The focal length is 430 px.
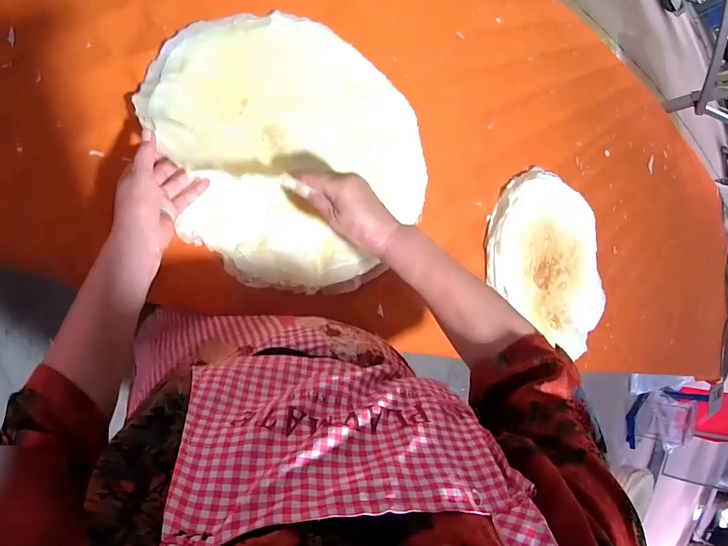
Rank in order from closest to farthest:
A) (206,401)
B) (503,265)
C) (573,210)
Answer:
(206,401) → (503,265) → (573,210)

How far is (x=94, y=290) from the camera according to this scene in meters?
0.332

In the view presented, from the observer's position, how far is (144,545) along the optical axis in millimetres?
165

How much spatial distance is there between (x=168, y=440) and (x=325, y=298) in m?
0.378

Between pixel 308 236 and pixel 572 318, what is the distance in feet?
2.088

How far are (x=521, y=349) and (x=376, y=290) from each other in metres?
0.292

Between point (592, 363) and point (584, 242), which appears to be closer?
point (584, 242)

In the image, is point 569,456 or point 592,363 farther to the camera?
point 592,363

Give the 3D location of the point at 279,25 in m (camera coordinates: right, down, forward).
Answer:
(-0.106, -0.366, 0.558)

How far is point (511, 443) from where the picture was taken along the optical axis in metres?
0.284

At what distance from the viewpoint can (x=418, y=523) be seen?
202 millimetres

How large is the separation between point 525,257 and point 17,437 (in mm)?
821

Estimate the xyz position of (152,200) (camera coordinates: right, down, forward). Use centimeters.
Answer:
(-20.1, -7.1, 37.5)

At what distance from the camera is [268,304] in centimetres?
58.4

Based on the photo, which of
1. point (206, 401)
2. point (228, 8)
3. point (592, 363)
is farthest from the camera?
point (592, 363)

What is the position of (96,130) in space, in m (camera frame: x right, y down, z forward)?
(-0.332, -0.186, 0.452)

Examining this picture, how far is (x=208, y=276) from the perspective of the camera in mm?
528

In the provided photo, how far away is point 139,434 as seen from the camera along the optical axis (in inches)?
9.64

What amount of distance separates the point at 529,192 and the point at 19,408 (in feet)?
2.834

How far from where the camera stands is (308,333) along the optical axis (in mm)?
436

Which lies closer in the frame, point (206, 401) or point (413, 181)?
point (206, 401)

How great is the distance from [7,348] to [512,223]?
1370 millimetres

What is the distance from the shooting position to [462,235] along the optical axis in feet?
2.404
